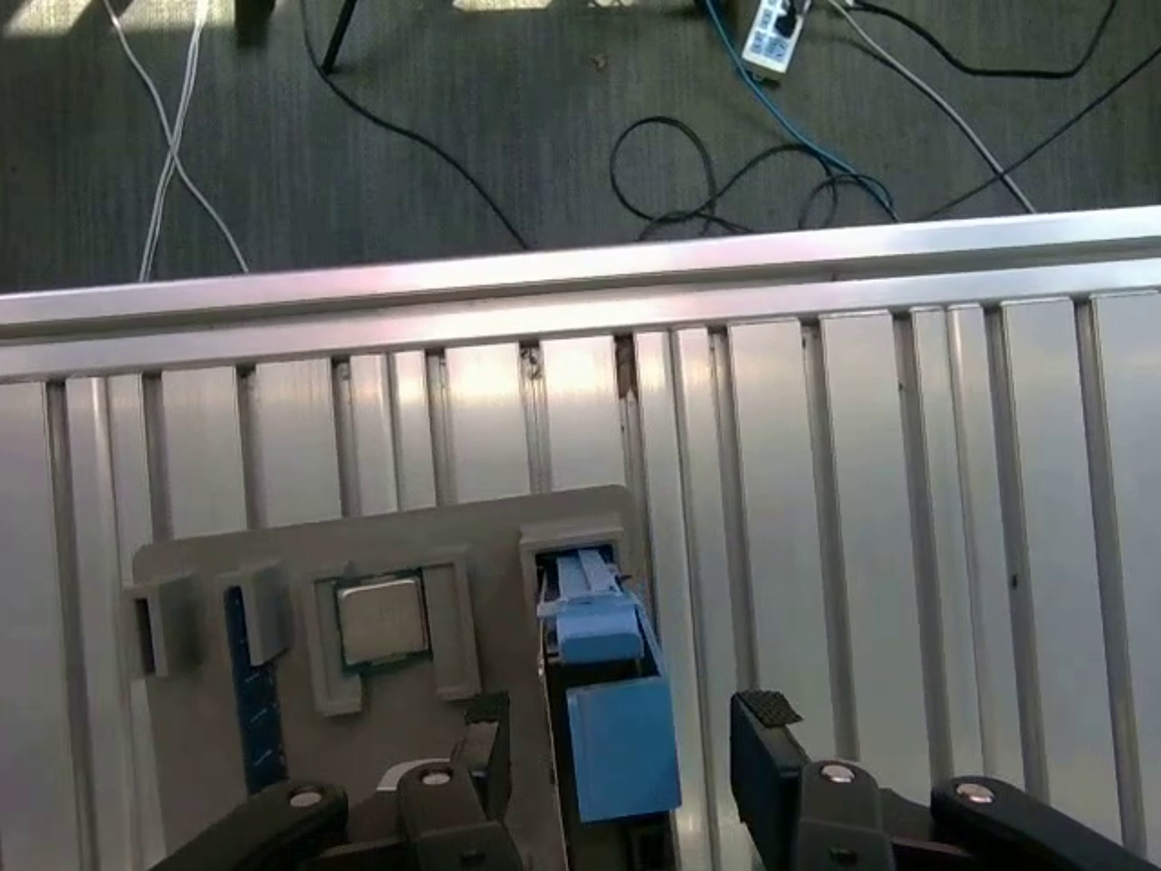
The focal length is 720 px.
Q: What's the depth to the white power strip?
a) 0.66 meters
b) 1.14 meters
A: b) 1.14 meters
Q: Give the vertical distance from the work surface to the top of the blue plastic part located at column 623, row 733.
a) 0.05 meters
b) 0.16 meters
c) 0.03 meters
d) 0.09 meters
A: b) 0.16 meters
